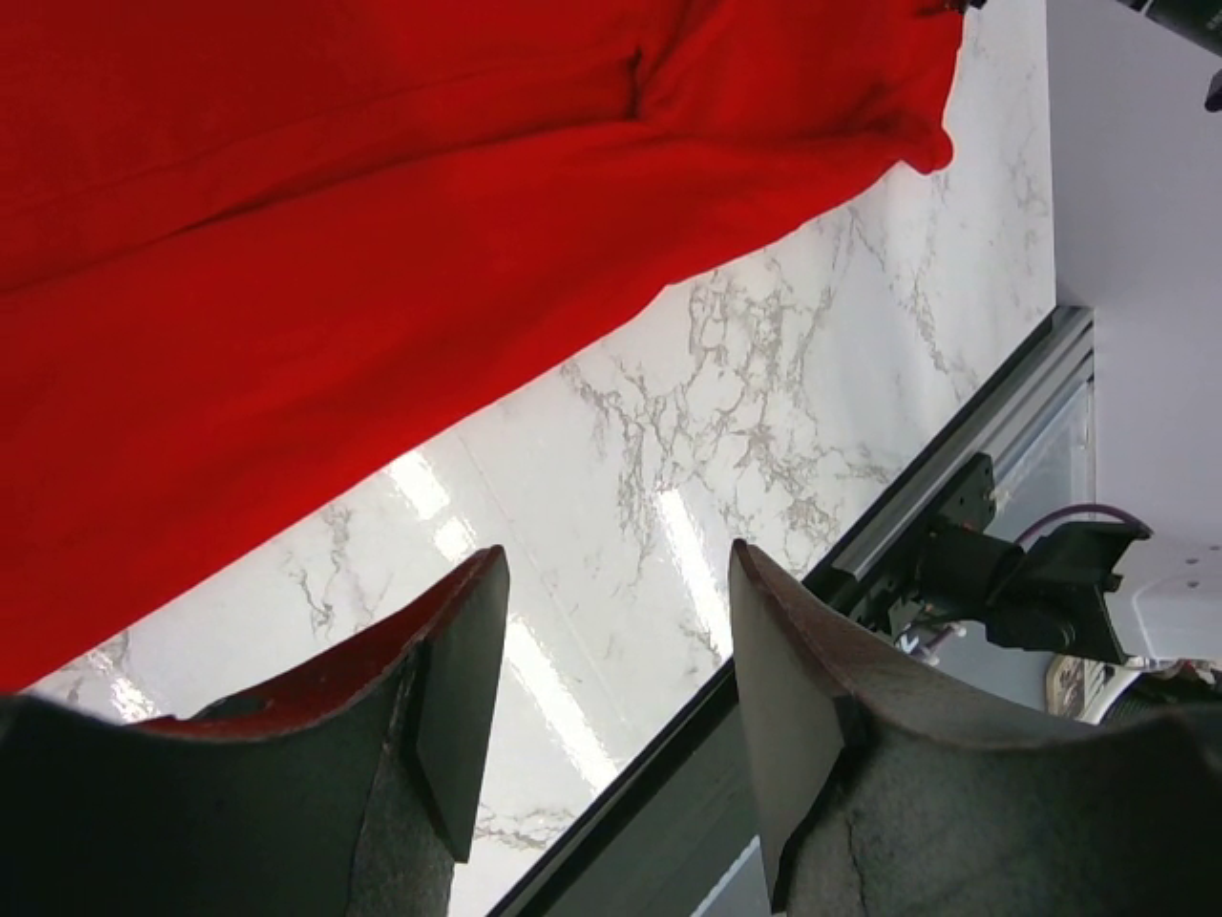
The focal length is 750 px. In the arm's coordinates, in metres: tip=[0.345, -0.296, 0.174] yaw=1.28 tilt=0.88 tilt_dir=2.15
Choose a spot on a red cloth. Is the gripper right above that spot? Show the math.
Red cloth: at (302, 228)
Where the gripper would land: (350, 432)
Gap right in the image ~ -0.010 m
Gap up in the image ~ 0.070 m
Image right, in the arm's axes = (cos(yaw), sin(yaw)) = (cos(1.28), sin(1.28)) = (0.287, 0.958)
Image up, in the arm's axes = (-sin(yaw), cos(yaw)) = (-0.958, 0.287)
Move = gap right * image right + gap up * image up = -0.010 * (0.287, 0.958) + 0.070 * (-0.958, 0.287) = (-0.070, 0.011) m
Goal = tip + move = (0.345, -0.296) + (-0.070, 0.011) = (0.275, -0.285) m
Distance to move = sqrt((-0.070)**2 + 0.011**2) = 0.071 m
Lined up (within 0.02 m)? 0.071 >= 0.02, so no
